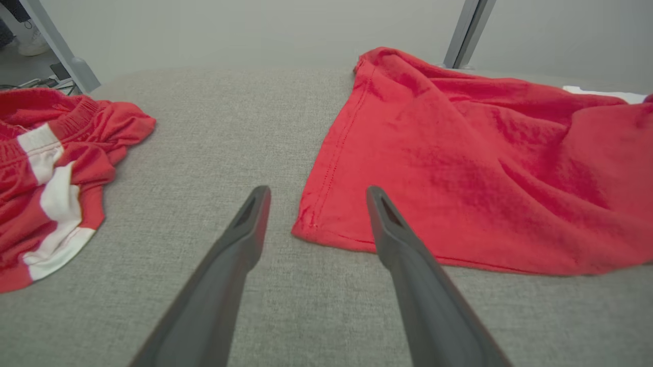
How far from the crumpled garment at (46, 168) is the point at (48, 175)? Measure in centimetres.
approx. 0.5 cm
quick q: the crumpled garment at (46, 168) under 7.5 cm from the cam? True or false?
false
whats closer to the camera the point at (394, 192) or the point at (344, 56)
the point at (394, 192)
please estimate depth for the point at (382, 91)
Measure in centimetres.
approx. 26.8 cm
Is the point at (73, 241) less than 7 cm away from where the picture was taken? True or false?
false
Taking the point at (102, 349) as the reference, how far behind it is the point at (521, 150) in depth? Measure in centimetres.
approx. 7.9 cm
